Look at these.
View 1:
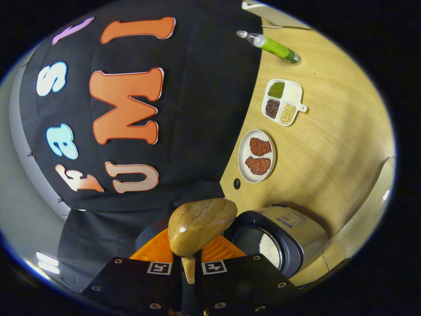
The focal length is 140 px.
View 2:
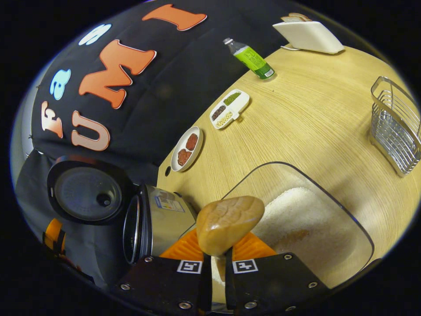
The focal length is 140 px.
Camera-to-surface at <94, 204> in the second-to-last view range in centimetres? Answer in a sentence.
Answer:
The distance between the lens and the surface at <94, 204> in the second-to-last view is 79.3 cm.
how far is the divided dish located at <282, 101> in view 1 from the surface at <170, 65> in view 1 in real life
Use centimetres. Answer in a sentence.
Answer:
Measured in 3D, the distance from the surface at <170, 65> in view 1 to the divided dish located at <282, 101> in view 1 is 43.7 cm.
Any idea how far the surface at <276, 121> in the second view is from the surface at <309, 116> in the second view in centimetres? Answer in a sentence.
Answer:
The vector from the surface at <276, 121> in the second view to the surface at <309, 116> in the second view has a length of 8.4 cm.
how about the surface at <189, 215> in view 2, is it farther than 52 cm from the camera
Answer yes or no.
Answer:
no
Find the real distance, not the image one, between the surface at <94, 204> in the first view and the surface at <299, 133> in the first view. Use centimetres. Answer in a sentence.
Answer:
The surface at <94, 204> in the first view and the surface at <299, 133> in the first view sit about 139.2 cm from each other.
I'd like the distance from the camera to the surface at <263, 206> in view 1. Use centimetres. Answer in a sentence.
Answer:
The distance from the camera to the surface at <263, 206> in view 1 comes out to 48.8 cm.
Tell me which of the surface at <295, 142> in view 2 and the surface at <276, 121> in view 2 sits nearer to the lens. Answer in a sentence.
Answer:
Comparing the surface at <295, 142> in view 2 with the surface at <276, 121> in view 2, the nearer to the camera is the surface at <295, 142> in view 2.
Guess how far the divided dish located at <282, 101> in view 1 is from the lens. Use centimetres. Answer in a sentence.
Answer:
The depth at the divided dish located at <282, 101> in view 1 is 38.6 cm.
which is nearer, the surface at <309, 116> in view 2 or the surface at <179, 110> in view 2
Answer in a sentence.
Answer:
Of the surface at <179, 110> in view 2 and the surface at <309, 116> in view 2, the one nearer the lens is the surface at <309, 116> in view 2.
